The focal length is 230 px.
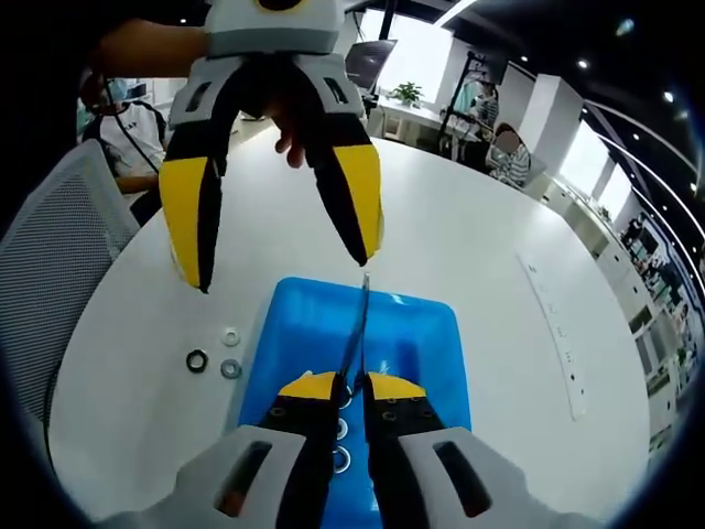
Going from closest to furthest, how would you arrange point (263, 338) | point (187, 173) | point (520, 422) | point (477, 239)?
1. point (187, 173)
2. point (263, 338)
3. point (520, 422)
4. point (477, 239)

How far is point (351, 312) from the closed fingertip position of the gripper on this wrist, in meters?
0.048

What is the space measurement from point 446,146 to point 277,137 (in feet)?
6.725

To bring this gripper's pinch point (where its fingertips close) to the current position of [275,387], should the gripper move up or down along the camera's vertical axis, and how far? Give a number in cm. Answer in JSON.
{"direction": "down", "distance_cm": 1.9}

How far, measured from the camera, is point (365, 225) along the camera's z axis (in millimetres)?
86

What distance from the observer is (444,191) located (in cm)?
44.2

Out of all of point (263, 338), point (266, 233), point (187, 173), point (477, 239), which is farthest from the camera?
point (477, 239)

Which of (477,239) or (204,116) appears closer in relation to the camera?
(204,116)

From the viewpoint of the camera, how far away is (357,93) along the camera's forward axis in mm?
96

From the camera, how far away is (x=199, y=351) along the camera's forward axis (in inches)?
5.64

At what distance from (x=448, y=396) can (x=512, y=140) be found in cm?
221.9

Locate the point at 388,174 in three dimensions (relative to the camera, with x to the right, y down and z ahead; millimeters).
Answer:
(69, -188, 431)

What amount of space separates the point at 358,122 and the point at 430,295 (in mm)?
187

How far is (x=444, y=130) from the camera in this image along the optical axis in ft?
5.042

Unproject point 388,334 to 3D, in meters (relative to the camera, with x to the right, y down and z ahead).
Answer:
(0.027, 0.051, 0.176)

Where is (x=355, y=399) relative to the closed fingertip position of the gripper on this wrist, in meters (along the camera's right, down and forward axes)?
(-0.003, 0.030, 0.021)

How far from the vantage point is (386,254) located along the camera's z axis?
0.865 ft

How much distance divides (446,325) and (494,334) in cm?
10.9

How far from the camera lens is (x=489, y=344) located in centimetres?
20.2

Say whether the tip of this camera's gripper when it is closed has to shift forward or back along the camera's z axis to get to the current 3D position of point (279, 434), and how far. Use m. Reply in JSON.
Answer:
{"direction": "back", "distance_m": 0.072}

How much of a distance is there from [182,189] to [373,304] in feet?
0.428

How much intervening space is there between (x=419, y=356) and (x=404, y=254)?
13.3 cm

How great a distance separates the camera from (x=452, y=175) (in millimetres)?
534

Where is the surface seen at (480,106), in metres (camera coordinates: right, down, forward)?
(1.158, -1.487, 1.494)

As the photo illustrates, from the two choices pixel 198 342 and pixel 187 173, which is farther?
pixel 198 342

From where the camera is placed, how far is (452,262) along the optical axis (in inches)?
10.97
